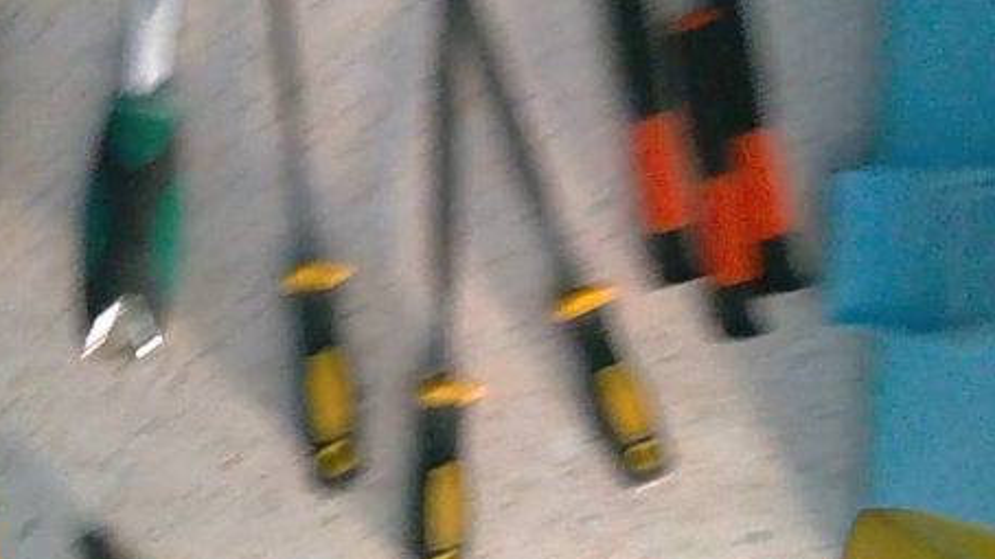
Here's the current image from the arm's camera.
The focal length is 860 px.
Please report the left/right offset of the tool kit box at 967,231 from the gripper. About 13.9 cm to the right.
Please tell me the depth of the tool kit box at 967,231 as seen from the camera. I'd say 21.3 cm.
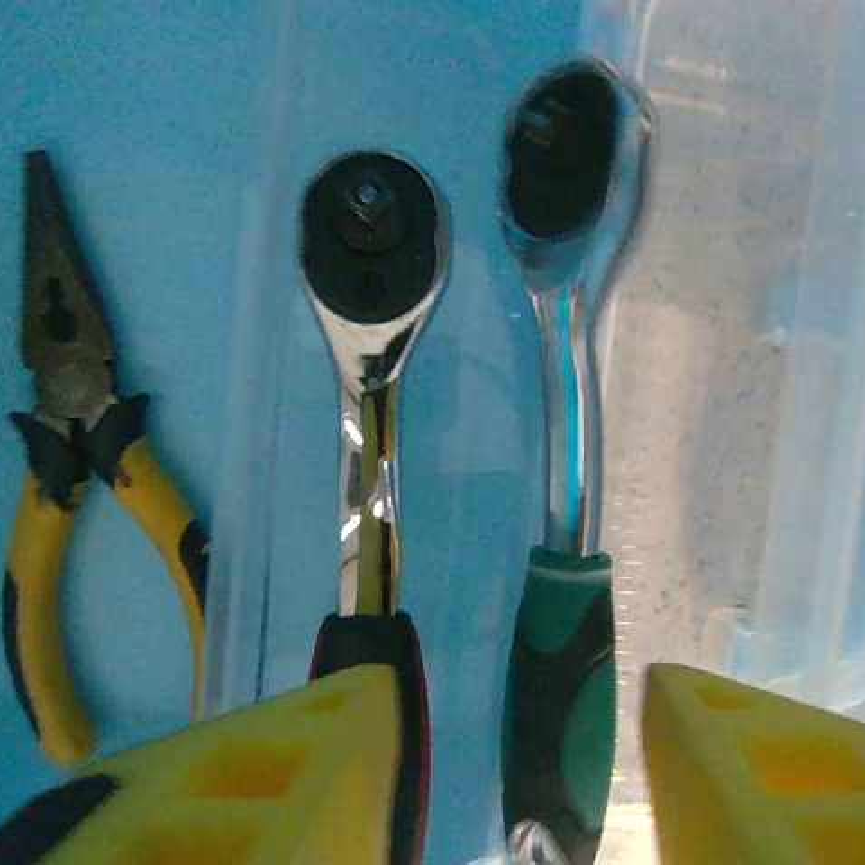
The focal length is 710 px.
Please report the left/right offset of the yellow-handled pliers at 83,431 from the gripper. About 11.4 cm to the left.
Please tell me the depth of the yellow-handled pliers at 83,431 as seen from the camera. I'd say 18.5 cm.
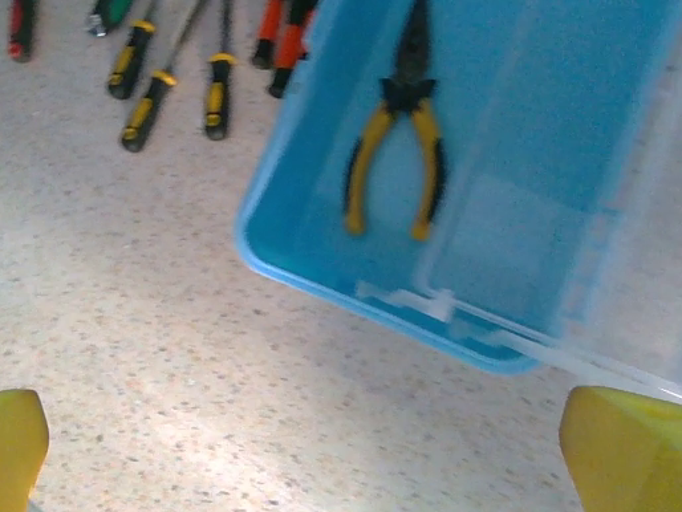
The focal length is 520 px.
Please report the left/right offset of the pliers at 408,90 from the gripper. About 6.5 cm to the right.
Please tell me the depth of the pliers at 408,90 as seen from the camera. I'd say 30.8 cm.
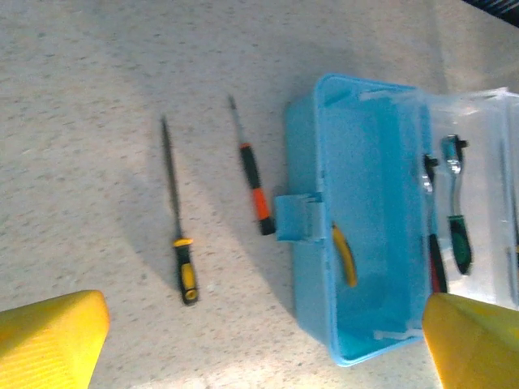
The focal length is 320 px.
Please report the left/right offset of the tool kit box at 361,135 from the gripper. About 11.9 cm to the right.
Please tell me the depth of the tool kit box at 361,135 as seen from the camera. I'd say 39.1 cm.
